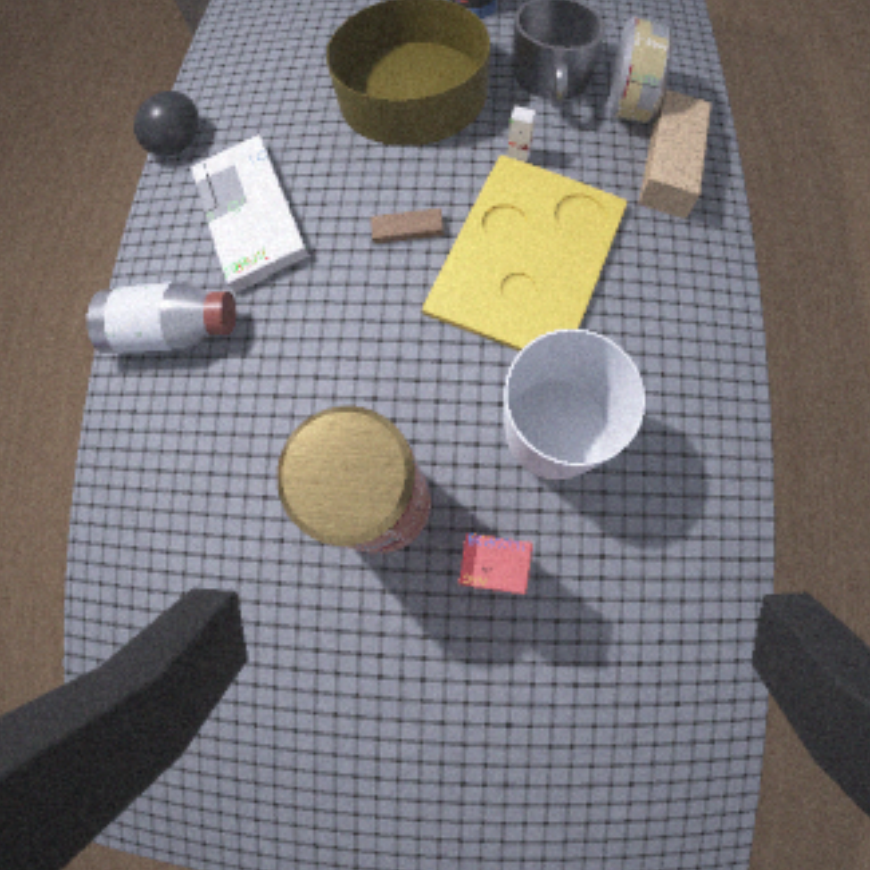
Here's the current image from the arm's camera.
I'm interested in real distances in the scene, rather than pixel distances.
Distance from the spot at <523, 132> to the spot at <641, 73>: 100 mm
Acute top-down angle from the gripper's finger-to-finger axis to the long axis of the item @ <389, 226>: 8 deg
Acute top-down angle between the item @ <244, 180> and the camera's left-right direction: 66 deg
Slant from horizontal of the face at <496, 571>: 0 deg
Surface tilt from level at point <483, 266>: 0 deg
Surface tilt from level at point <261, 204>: 0 deg
